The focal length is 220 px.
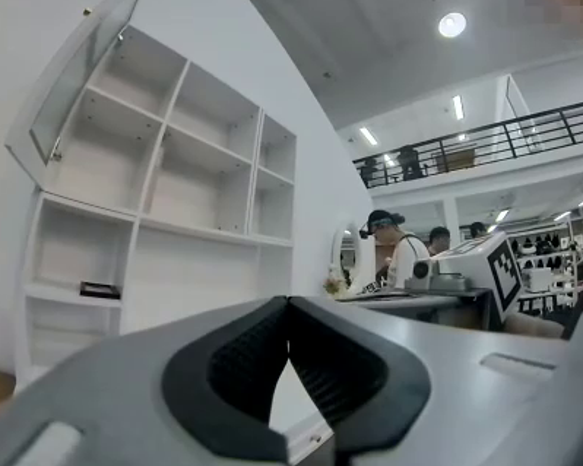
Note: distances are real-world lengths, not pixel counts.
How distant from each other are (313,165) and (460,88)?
17.389 feet

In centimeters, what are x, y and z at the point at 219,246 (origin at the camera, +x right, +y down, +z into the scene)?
(-35.1, 7.0, 106.6)

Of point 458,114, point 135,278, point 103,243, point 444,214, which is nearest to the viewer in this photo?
point 103,243

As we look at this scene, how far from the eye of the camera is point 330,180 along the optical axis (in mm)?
2026

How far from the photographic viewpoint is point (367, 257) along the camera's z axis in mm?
2489

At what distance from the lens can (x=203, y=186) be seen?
39.06 inches

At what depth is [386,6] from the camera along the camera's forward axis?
284.5cm

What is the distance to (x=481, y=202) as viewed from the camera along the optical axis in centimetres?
392.8

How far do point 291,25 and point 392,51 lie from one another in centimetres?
249.8

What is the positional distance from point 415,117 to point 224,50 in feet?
20.074

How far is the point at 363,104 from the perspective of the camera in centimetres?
487.9

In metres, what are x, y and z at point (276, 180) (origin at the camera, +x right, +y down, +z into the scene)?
(-0.073, -0.261, 1.072)

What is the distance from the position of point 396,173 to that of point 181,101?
16.511 feet

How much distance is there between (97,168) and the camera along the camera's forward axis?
62.5 cm

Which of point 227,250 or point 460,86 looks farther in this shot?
point 460,86

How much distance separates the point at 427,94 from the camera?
4160 millimetres

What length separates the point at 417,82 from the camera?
4160 mm

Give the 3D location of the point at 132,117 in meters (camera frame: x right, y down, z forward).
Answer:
(-0.537, -0.366, 0.570)

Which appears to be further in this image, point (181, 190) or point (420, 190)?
point (420, 190)

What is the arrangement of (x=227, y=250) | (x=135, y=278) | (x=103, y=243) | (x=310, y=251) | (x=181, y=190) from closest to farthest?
1. (x=103, y=243)
2. (x=135, y=278)
3. (x=181, y=190)
4. (x=227, y=250)
5. (x=310, y=251)

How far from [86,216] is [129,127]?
357 millimetres

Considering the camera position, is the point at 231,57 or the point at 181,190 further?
the point at 231,57

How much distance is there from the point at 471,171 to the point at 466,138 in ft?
3.286
